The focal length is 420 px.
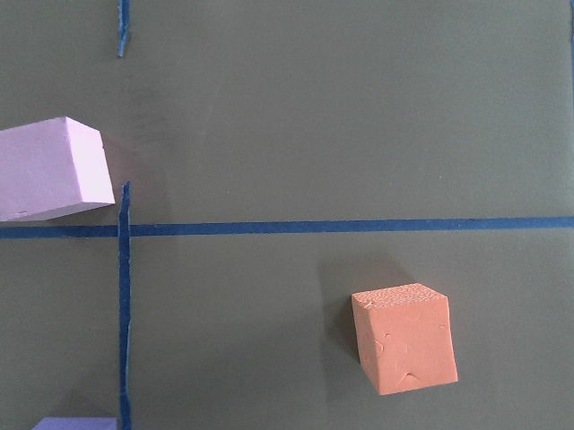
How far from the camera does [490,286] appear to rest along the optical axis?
363mm

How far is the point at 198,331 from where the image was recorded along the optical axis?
351 millimetres

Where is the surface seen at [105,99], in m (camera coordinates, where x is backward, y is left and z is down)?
(-0.348, 0.152, -0.098)

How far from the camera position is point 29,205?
28.9cm

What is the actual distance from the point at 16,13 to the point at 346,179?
1.009ft

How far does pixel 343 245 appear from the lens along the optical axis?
0.357 metres

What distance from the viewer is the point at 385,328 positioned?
297 millimetres

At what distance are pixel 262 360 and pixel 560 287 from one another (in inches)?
10.56

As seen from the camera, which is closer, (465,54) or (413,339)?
(413,339)

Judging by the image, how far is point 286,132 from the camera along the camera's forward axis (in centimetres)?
35.5

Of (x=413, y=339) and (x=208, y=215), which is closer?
(x=413, y=339)

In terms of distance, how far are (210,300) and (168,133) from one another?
0.475 ft

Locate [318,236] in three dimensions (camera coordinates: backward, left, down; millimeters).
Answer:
(-356, -27, 17)

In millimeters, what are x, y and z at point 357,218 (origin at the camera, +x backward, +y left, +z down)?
(-357, -60, 1)

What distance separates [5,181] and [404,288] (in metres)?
0.310

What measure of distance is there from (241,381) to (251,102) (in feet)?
0.775

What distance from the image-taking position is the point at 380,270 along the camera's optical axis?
0.358m

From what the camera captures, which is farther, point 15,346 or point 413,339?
point 15,346

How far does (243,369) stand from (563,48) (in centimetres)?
39.5

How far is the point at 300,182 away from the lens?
0.355 meters

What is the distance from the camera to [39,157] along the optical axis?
0.948 ft
